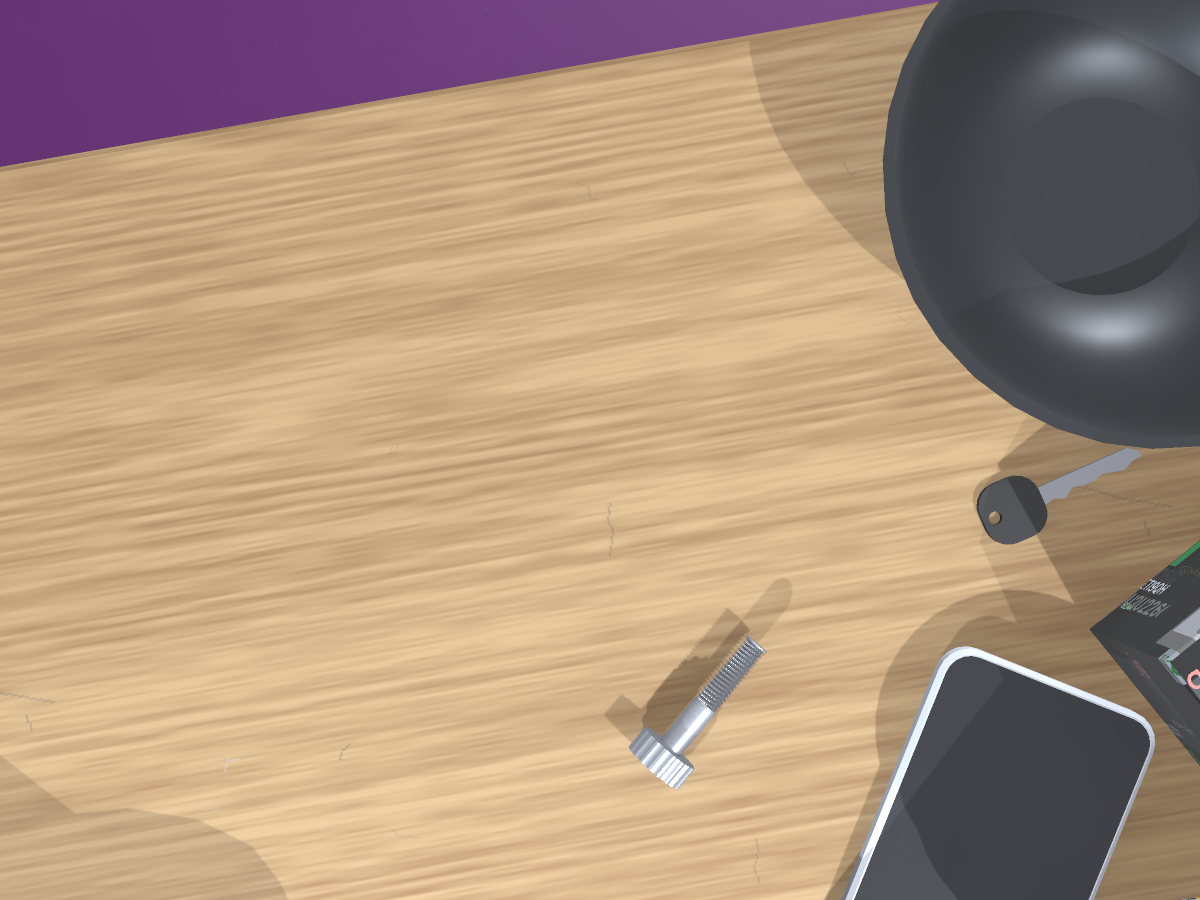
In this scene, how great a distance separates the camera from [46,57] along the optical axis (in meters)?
1.24

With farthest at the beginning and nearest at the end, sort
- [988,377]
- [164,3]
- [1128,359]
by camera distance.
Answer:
[164,3]
[1128,359]
[988,377]

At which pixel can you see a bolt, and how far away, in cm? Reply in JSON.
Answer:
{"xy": [693, 720], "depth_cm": 50.8}

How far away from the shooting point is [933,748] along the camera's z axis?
20.20 inches

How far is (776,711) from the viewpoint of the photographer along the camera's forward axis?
52.1cm

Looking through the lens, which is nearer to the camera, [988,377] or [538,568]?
[988,377]

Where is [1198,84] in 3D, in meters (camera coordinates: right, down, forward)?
(0.177, -0.108, 0.509)

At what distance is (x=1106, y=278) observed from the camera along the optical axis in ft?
1.69

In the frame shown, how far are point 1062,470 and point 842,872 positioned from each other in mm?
139

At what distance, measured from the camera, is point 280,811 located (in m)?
0.52

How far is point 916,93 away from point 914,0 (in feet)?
2.66

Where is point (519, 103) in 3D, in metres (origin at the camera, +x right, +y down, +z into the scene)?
(-0.024, -0.104, 0.518)

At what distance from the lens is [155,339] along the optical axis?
519 mm

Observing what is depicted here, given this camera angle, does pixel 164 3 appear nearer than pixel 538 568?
No

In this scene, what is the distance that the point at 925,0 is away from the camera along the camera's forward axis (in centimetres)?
124.4

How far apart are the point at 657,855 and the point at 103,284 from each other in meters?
0.24

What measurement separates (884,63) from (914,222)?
0.06 m

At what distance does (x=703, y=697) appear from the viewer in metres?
0.51
